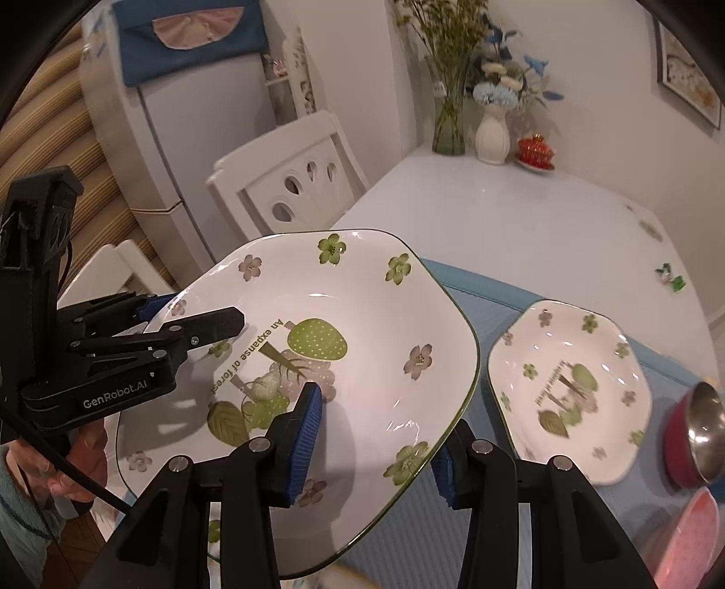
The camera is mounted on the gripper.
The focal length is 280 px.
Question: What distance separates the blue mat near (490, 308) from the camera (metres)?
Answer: It's roughly 0.287 metres from the lens.

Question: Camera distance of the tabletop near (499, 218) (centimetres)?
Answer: I'd say 42.1 centimetres.

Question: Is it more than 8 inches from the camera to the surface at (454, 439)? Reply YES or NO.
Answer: NO

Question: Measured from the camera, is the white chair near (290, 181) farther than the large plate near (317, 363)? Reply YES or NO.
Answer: YES

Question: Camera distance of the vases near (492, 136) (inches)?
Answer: Close to 20.6 inches.

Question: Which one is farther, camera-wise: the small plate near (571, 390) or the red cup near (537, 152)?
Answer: The more distant is the red cup.

